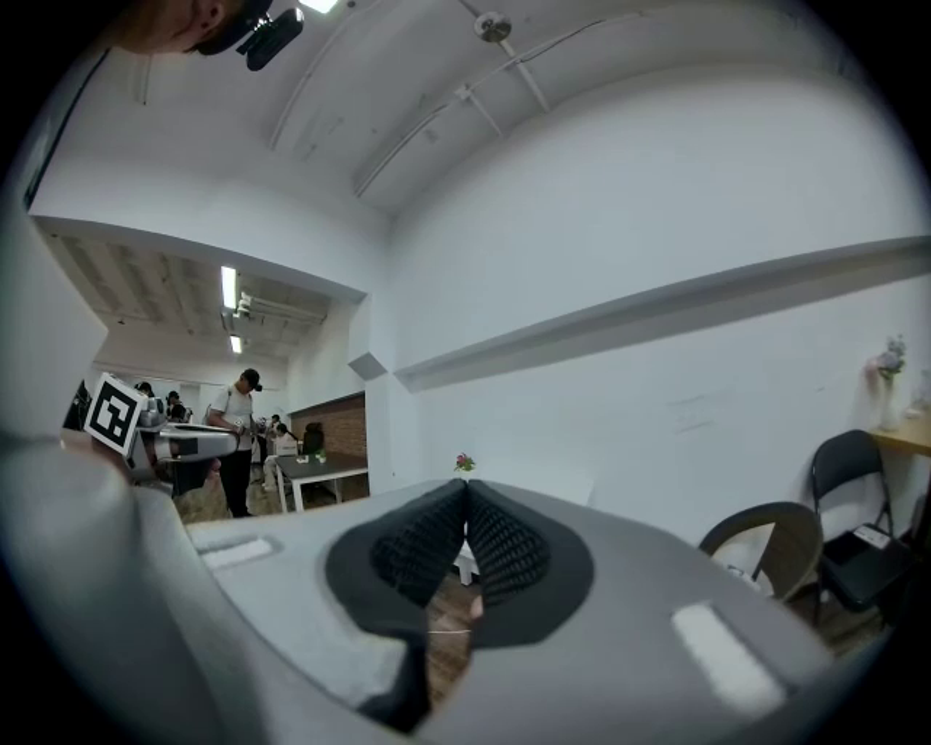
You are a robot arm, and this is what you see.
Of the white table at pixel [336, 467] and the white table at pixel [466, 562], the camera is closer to the white table at pixel [466, 562].
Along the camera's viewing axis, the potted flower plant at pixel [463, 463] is 46.3 in out.
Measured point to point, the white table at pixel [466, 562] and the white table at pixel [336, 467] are 54.5 in apart.
